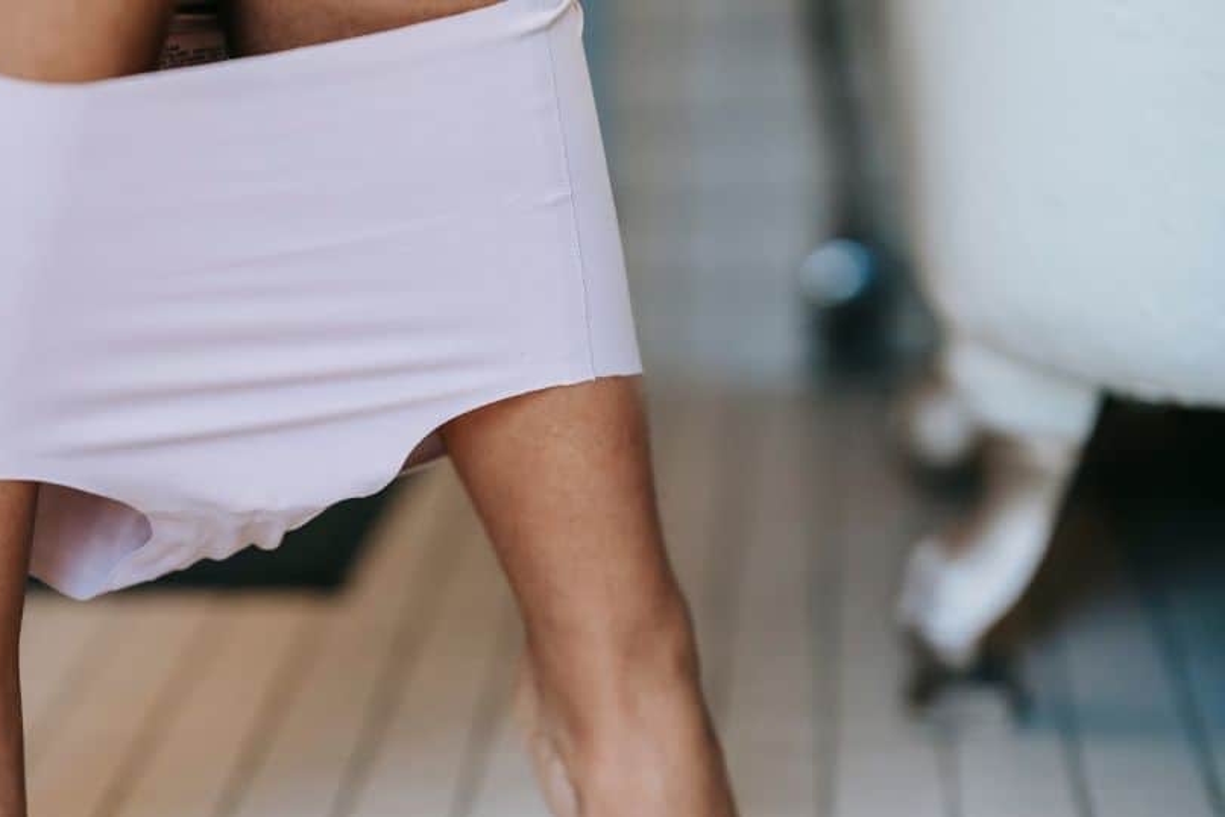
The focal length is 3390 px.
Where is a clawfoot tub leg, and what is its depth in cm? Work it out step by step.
Pixel: (1007, 500)
Edges: (944, 664), (1040, 368)
Span in the image = √((1040 - 944)² + (664 - 368)²) = 311 px
Real span ≈ 16.5 cm
Depth = focal length · real span / span in the image = 3390 · 16.5 / 311 = 179.9 cm
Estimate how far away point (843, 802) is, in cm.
174.9
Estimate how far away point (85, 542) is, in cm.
146.8
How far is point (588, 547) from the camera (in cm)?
142.9
